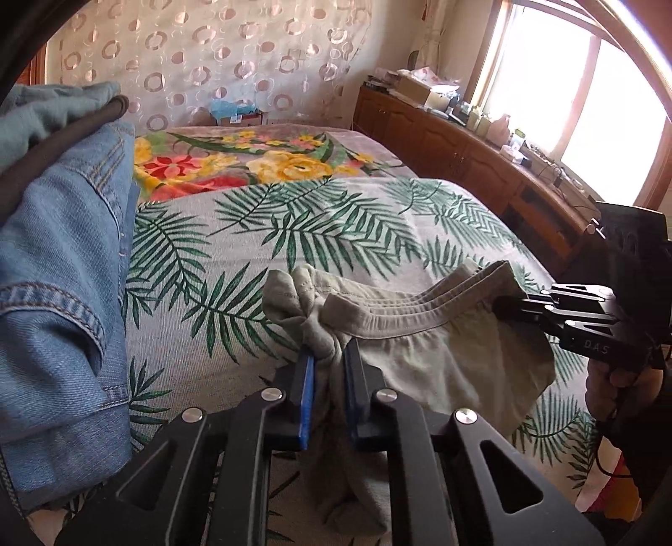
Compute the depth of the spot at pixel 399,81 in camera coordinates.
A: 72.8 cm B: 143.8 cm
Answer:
B
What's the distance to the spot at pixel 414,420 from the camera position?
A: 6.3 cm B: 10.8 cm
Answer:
A
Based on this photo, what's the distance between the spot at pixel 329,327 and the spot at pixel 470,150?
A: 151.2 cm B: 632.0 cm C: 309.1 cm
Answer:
A
